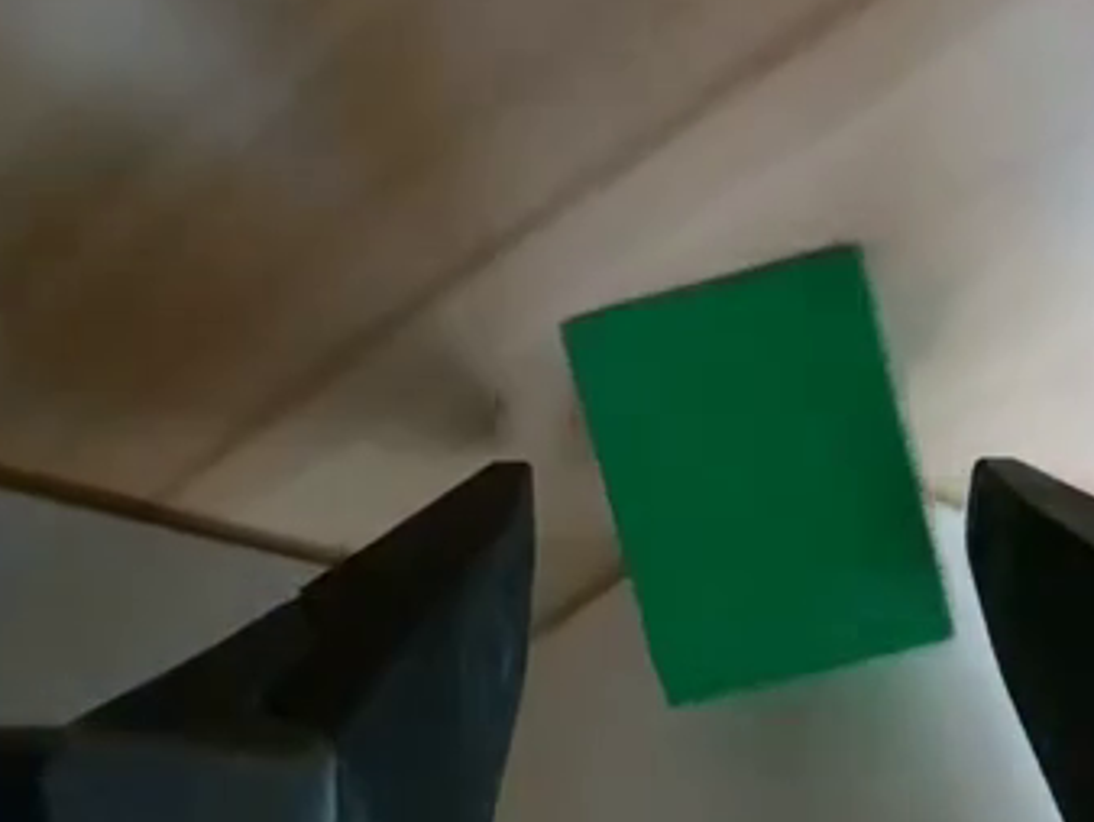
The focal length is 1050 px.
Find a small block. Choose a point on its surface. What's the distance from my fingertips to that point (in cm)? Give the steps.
Where the fingertips would meet: pixel (766, 507), depth ≈ 10.9 cm
Small block: pixel (755, 470), depth ≈ 10.2 cm
Forward = object depth − fingertip depth = 10.2 − 10.9 = -0.7 cm
Right of the fingertips ≈ -0.2 cm
Down from the fingertips ≈ -0.5 cm
Total distance = √(forward² + right² + down²) = √((-0.7)² + (-0.2)² + (-0.5)²) = 0.9 cm
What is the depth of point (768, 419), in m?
0.101
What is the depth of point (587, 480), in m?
0.129
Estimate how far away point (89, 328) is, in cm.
9.4
